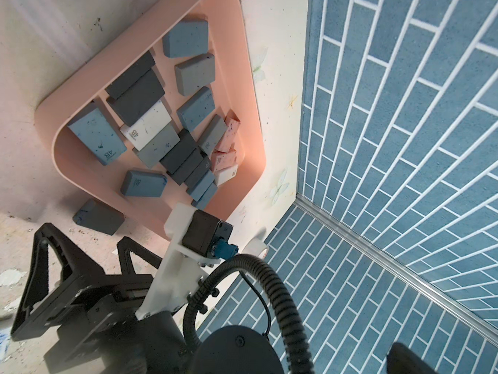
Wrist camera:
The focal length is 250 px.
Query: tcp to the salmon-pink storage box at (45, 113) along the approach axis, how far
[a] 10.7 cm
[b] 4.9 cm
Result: a
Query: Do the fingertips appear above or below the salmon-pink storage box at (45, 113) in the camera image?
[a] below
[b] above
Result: a
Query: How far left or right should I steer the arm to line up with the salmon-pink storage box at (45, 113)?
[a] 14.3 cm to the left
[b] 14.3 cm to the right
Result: a
